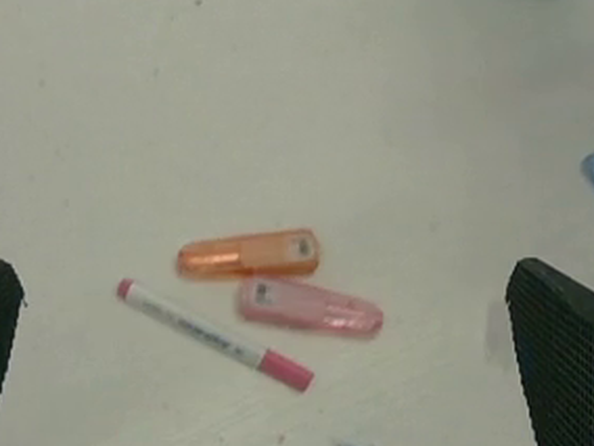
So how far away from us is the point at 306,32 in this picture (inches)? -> The point at 306,32 is at a depth of 23.2 inches.
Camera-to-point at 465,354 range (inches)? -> The picture puts the point at 465,354 at a depth of 19.7 inches.
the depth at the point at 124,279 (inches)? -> Judging by eye, the point at 124,279 is 18.6 inches from the camera.
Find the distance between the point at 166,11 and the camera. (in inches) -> The camera's distance to the point at 166,11 comes out to 22.7 inches.
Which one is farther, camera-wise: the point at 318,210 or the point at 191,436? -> Of the pair the point at 318,210 and the point at 191,436, the one farther out is the point at 318,210.
